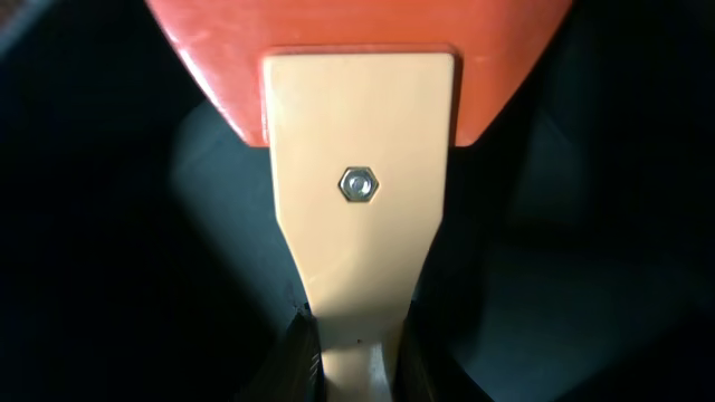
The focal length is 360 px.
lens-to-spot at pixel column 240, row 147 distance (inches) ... 6.1
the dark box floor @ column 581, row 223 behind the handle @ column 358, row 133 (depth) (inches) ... 3.2
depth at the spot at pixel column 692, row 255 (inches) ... 5.5
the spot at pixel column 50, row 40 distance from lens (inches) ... 3.5
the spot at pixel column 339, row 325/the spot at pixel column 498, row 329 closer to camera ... spot at pixel column 339, row 325
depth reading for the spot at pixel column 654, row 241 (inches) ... 5.5
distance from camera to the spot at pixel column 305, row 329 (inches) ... 3.0
